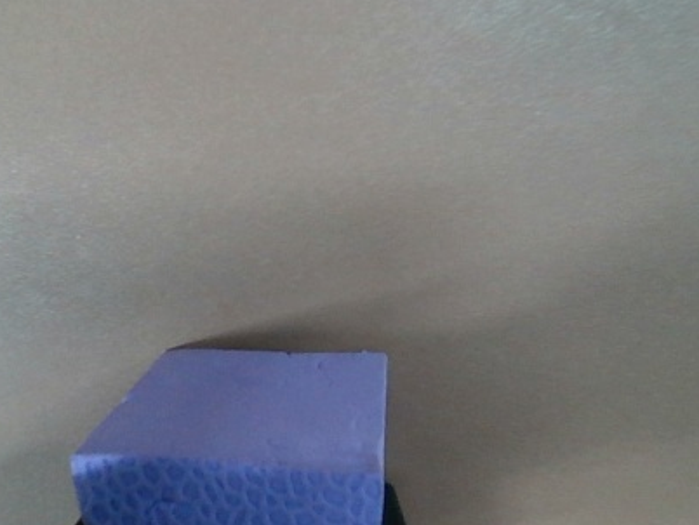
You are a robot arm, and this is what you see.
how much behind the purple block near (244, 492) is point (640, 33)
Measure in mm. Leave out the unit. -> 47
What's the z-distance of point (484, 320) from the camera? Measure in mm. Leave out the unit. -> 177
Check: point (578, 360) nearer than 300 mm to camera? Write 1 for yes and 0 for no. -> 1
